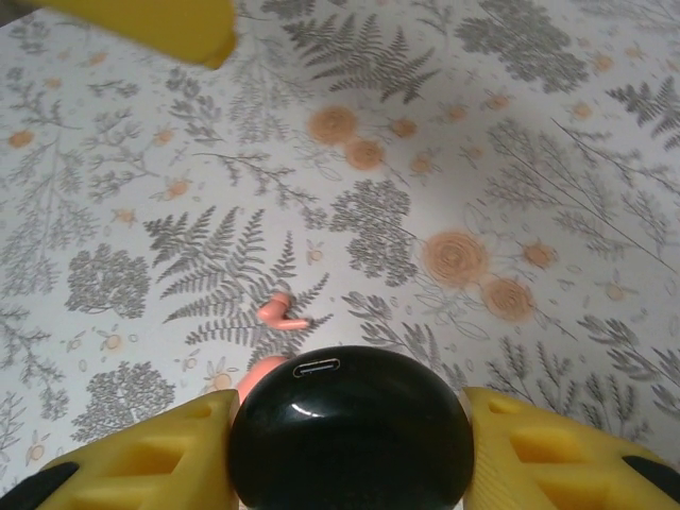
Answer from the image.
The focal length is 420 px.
Find which of the black rounded case near (351, 441) and the surface at (45, 456) lies farther from the camera.

The surface at (45, 456).

Find which of the surface at (124, 58) and the surface at (274, 277) lies farther from the camera.

The surface at (124, 58).

Find which of the surface at (171, 266) and the surface at (52, 165) lies farther from the camera.

The surface at (52, 165).

